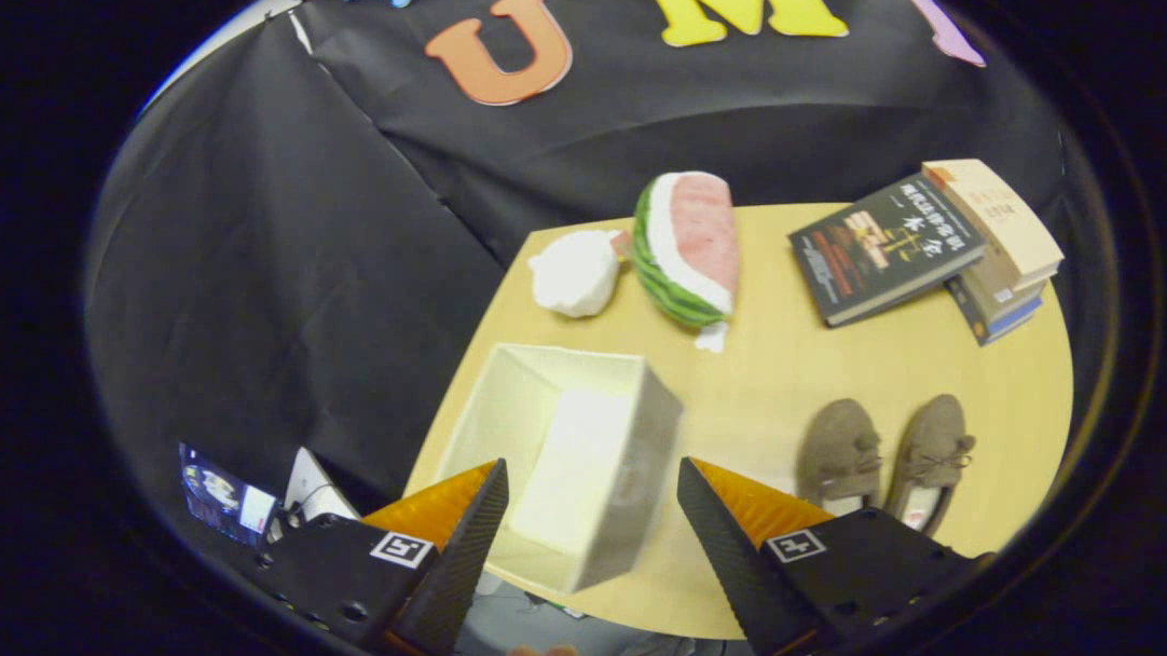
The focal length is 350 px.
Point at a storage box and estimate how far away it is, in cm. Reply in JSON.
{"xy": [571, 411], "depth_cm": 45.6}
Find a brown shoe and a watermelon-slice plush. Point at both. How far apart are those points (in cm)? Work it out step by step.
Brown shoe: pixel (838, 458), depth: about 24.8 cm
Watermelon-slice plush: pixel (685, 253), depth: about 42.6 cm
Offset across the image: about 27.7 cm
Depth offset = 42.6 - 24.8 = 17.8 cm
Distance = sqrt(offset across the image^2 + depth offset^2) = sqrt(27.7^2 + 17.8^2) = 32.9 cm
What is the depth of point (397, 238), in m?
0.84
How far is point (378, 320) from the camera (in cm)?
84.0
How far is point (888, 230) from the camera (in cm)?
33.9
